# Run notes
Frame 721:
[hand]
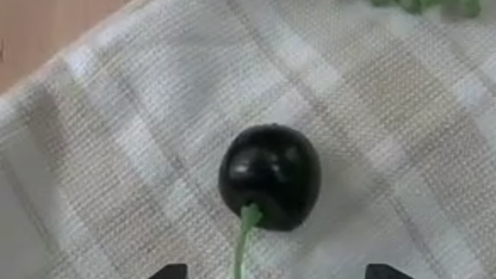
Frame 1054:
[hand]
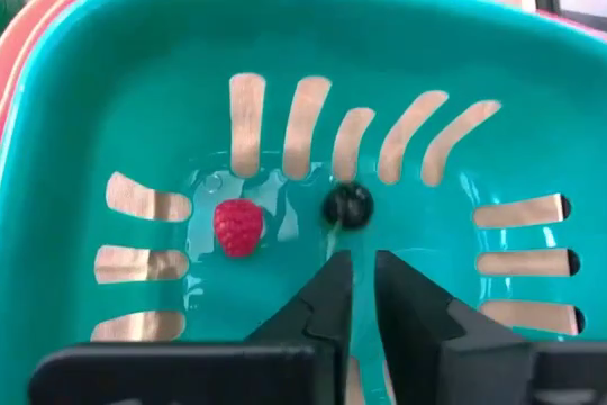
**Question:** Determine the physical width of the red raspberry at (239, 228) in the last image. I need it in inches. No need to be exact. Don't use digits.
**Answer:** one inch

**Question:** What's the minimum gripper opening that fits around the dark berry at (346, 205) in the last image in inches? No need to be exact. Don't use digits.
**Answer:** one inch

